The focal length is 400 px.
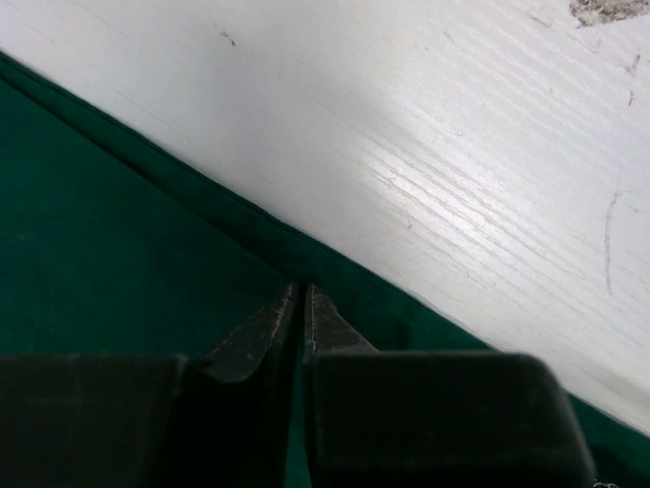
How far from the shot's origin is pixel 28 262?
15.5cm

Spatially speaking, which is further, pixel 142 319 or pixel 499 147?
pixel 142 319

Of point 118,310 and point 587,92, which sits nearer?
point 587,92

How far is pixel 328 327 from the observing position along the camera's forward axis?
0.10 m

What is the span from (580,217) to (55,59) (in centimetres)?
19.5

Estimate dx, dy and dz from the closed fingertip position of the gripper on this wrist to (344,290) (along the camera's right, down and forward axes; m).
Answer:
(0.016, 0.000, 0.005)

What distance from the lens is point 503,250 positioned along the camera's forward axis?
15.0 centimetres

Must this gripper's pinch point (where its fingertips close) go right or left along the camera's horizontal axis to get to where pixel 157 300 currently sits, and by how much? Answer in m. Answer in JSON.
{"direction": "left", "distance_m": 0.058}

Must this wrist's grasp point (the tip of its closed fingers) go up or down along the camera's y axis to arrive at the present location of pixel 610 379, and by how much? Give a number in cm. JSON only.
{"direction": "down", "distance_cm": 3.8}

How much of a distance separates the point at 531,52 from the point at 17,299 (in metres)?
0.21

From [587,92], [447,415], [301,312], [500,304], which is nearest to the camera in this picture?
[447,415]

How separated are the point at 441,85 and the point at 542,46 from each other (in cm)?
3.5

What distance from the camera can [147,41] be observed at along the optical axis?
133mm

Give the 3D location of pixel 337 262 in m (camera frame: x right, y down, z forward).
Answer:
(0.008, 0.006, 0.151)

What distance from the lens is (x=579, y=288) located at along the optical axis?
0.15 meters

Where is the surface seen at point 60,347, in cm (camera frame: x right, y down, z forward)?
(-10.7, 4.1, 16.4)

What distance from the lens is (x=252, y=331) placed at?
9.6 centimetres

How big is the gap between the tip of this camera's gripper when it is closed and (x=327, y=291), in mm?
11

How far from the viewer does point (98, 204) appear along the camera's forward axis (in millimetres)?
148

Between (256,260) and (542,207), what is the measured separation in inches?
4.24

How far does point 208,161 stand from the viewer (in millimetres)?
144

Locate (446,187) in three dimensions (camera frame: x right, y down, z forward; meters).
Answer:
(0.047, -0.022, 0.144)

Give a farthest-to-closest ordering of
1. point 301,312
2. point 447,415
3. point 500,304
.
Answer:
point 500,304 > point 301,312 > point 447,415

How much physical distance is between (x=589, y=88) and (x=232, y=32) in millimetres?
122

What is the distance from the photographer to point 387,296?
15.5 centimetres

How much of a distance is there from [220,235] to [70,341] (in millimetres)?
80

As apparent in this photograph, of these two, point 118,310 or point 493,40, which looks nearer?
point 493,40
